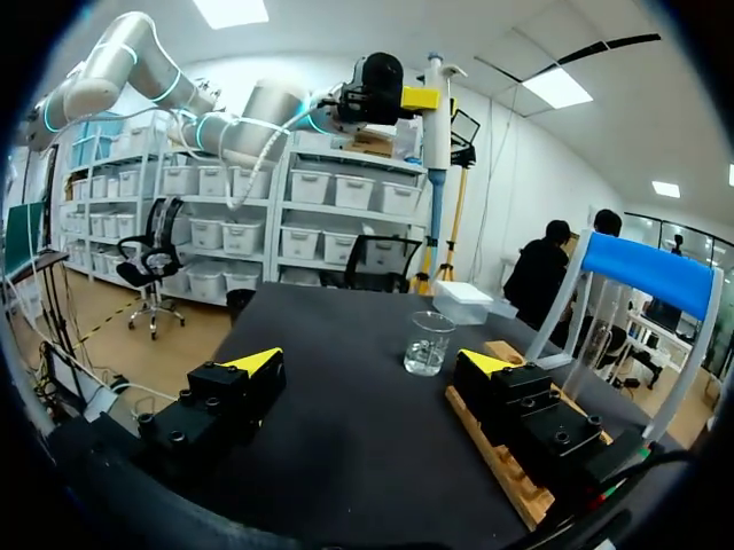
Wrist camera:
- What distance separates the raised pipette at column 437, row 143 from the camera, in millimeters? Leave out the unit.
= 220
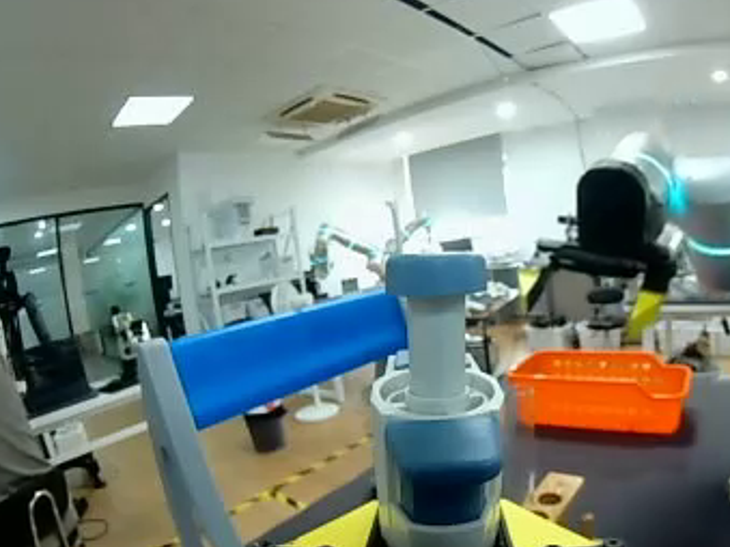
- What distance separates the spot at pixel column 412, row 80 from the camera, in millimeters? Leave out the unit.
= 3895
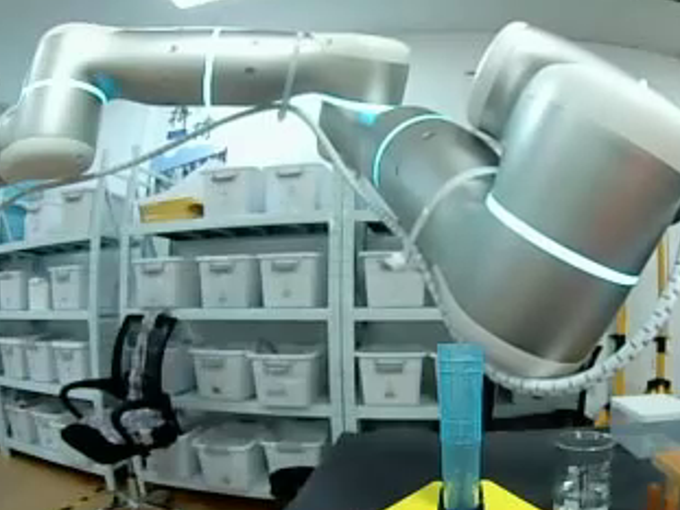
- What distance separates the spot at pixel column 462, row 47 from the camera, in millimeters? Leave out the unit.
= 2535
